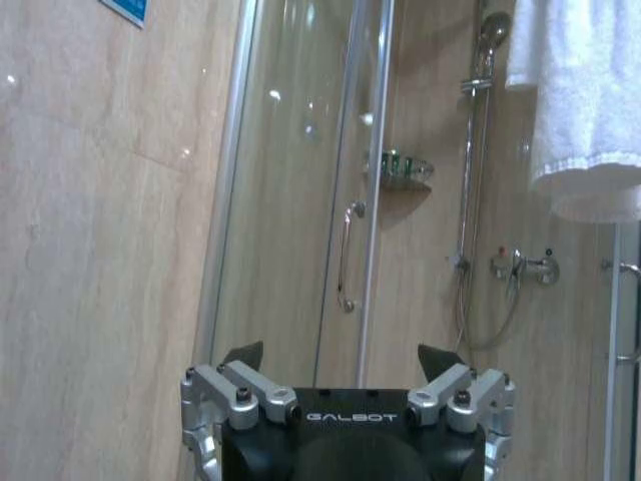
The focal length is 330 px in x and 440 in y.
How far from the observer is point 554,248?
1.084m

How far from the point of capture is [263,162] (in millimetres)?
822

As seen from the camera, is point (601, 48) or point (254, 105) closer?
point (601, 48)

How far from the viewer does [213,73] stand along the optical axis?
2.758 feet

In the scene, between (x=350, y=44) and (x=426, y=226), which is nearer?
(x=350, y=44)

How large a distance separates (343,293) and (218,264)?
1.277ft

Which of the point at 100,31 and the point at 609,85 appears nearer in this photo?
the point at 609,85

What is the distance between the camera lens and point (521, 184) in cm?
116.7

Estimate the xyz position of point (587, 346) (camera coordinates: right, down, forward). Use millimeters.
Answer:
(798, 233, 994)

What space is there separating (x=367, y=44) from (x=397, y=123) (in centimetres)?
92.6

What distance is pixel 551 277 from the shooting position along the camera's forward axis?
3.529ft

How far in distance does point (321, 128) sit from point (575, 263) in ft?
2.977

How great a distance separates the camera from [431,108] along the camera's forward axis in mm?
1432

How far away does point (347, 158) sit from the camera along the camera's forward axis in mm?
637

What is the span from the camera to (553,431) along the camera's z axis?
1017 millimetres

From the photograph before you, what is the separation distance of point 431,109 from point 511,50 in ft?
2.535

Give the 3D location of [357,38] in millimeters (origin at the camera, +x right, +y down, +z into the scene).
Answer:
(62, -309, 653)

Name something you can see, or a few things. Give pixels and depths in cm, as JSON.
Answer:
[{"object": "mixer tap", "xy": [522, 267], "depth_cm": 112.6}, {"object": "cubicle door handle", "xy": [344, 257], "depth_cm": 59.8}]
